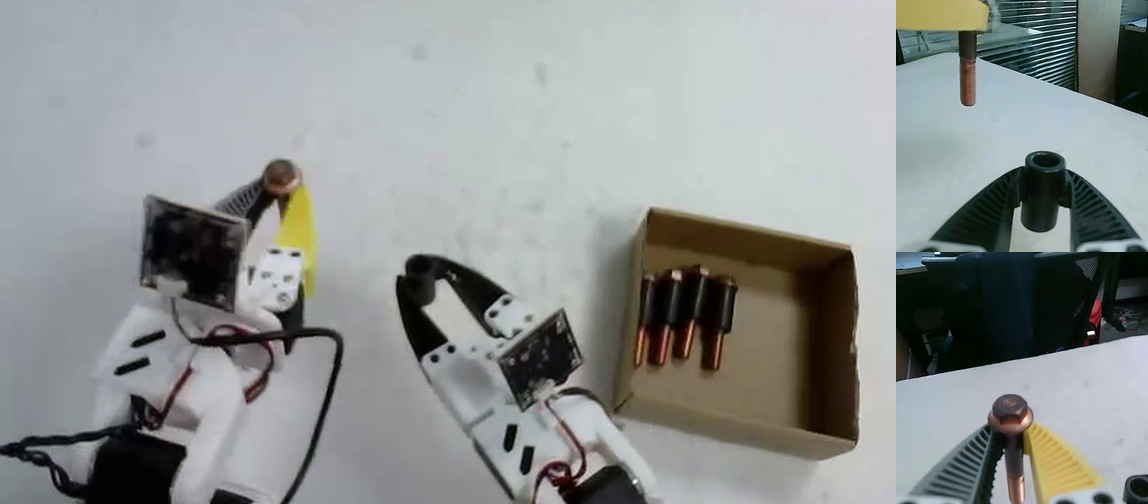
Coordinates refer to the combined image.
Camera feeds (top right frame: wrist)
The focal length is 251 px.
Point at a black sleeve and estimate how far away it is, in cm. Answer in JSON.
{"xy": [1043, 190], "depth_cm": 12.0}
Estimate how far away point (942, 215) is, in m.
0.250
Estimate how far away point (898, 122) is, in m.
0.374
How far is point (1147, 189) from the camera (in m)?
0.313
